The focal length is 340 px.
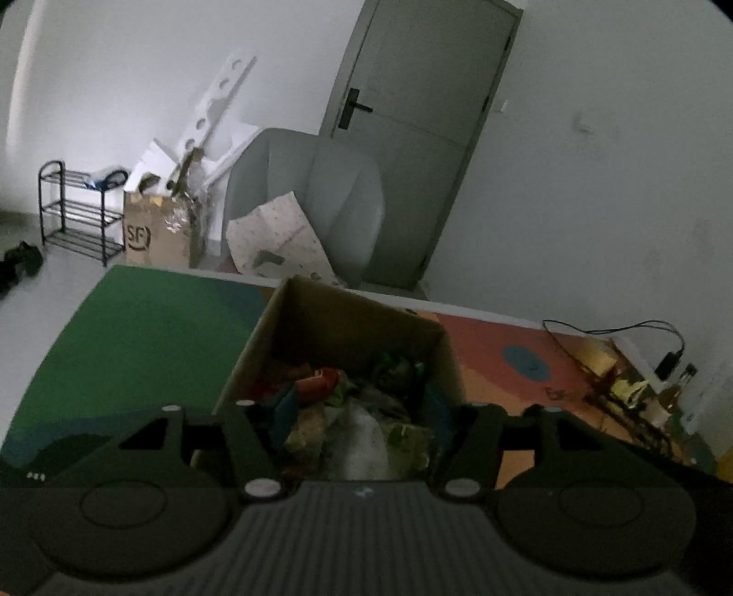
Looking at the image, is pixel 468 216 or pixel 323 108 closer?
pixel 323 108

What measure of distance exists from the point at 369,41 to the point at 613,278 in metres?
1.576

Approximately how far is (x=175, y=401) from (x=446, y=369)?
23.8 centimetres

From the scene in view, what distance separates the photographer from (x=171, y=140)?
1449 millimetres

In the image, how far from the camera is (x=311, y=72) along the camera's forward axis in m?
1.439

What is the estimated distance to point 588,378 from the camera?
52.4cm

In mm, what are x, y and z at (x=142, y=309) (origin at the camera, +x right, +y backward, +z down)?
(-258, -339, 3)

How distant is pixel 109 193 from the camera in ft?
4.556

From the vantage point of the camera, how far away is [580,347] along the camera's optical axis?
618mm

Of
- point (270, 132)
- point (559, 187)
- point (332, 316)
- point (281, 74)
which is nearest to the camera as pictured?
point (332, 316)

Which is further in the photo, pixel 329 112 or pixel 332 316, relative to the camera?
pixel 329 112

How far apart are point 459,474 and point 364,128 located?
1.876 meters

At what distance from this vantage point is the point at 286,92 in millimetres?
1475

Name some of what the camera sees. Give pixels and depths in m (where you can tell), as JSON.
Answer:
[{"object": "grey armchair", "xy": [321, 193], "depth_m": 0.997}, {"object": "black shoe rack", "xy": [78, 216], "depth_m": 1.480}, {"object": "black cable", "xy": [619, 328]}, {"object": "open cardboard box", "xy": [339, 317], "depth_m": 0.305}, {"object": "brown carton", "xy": [156, 234], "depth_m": 1.433}, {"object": "grey door", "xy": [412, 115], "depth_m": 1.653}]

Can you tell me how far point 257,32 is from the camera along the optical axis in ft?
4.091

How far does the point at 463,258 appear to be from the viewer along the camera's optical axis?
1.792 meters

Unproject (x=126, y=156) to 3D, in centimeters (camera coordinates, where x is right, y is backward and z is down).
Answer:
(-130.6, -141.6, -83.2)

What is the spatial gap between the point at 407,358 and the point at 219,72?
1.756m
